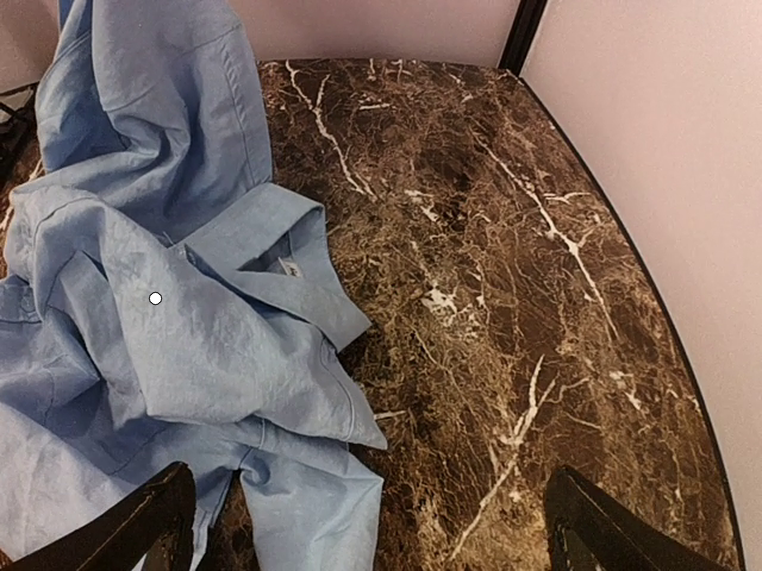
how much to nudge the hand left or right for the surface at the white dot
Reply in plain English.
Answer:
The off-center distance of the surface at the white dot from the gripper centerline is 4.0 inches to the left.
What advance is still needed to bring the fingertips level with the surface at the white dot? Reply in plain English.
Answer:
The surface at the white dot lies ahead of the gripper tips, along the gripper axis, by 3.6 inches.
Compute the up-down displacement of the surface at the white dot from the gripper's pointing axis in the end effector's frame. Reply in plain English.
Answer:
The TCP, moving up or down in the tool frame to center on the surface at the white dot, needs to go 0.3 inches up.
